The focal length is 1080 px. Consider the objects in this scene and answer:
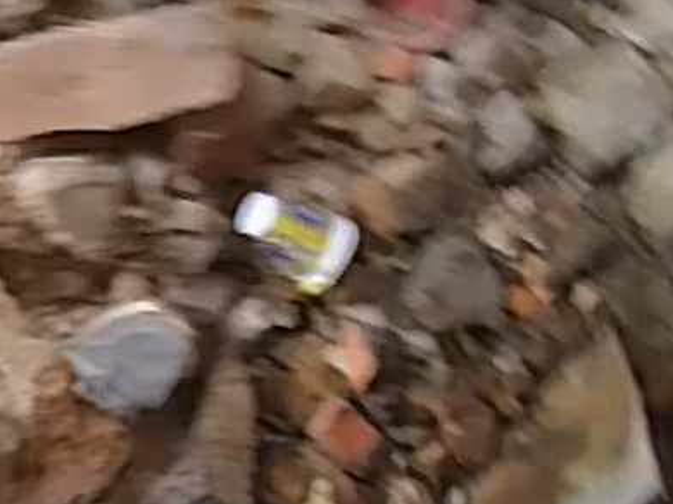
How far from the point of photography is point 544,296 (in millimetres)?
1035

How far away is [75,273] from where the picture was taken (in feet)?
3.540

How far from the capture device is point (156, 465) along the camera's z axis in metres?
1.191

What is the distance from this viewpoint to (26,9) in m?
0.868

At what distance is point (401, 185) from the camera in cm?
100.4

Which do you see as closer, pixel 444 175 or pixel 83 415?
pixel 83 415

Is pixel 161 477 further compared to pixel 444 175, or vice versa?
pixel 161 477

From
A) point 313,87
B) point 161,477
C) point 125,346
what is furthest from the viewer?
point 161,477

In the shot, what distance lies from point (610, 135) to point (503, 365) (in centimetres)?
25.7

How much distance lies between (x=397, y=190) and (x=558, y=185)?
15.3cm

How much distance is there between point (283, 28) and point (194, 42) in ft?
0.369

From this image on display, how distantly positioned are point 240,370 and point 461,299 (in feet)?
0.778

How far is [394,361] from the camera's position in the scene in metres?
1.078

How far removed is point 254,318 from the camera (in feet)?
3.599

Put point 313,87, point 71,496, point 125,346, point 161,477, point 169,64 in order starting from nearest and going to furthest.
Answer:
point 71,496 < point 169,64 < point 313,87 < point 125,346 < point 161,477

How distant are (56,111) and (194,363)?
33.8 cm

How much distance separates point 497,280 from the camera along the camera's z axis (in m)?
1.009

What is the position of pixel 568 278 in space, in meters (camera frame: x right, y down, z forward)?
(0.224, 0.026, 1.033)

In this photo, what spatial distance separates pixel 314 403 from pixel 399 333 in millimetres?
115

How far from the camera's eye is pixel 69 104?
2.834 ft

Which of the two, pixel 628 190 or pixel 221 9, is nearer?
pixel 221 9

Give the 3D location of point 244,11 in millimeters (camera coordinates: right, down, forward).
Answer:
(-80, -210, 944)

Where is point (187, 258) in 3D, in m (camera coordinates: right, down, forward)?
(-0.135, 0.005, 0.983)
